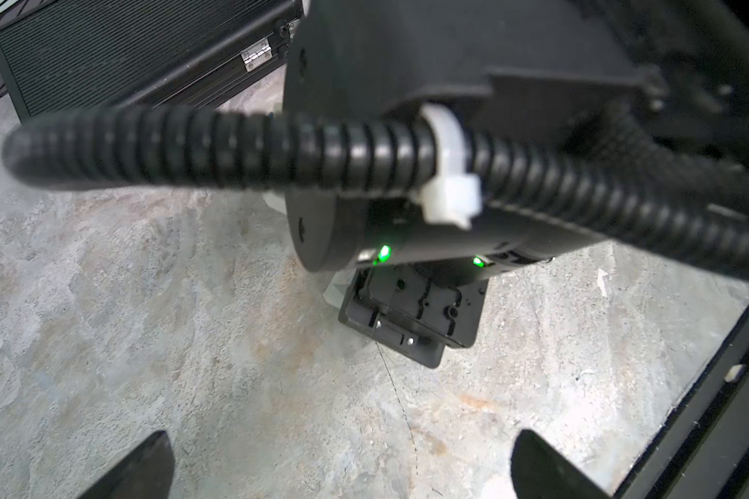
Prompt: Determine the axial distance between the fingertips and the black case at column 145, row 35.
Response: Close to 13.8 in.

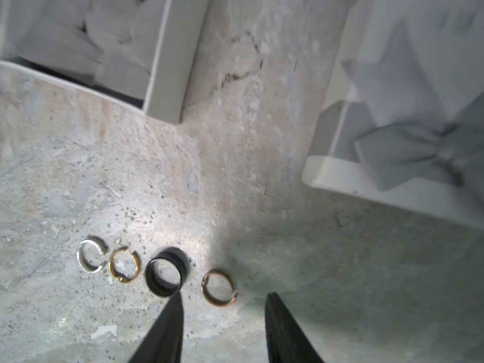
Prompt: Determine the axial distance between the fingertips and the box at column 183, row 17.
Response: Close to 1.8 in.

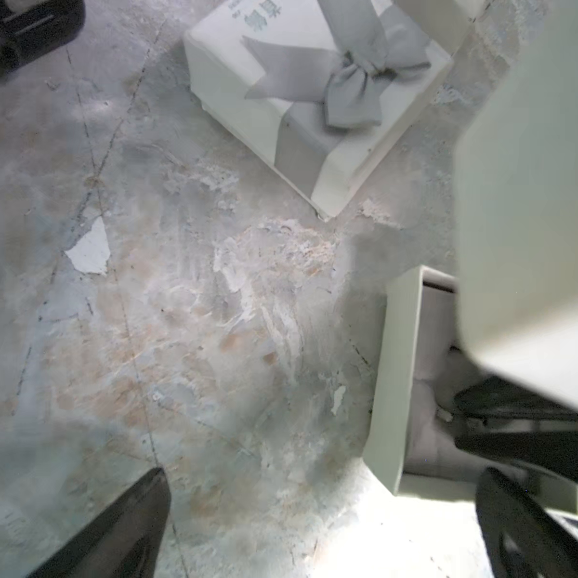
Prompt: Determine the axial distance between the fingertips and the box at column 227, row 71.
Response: Close to 2.6 in.

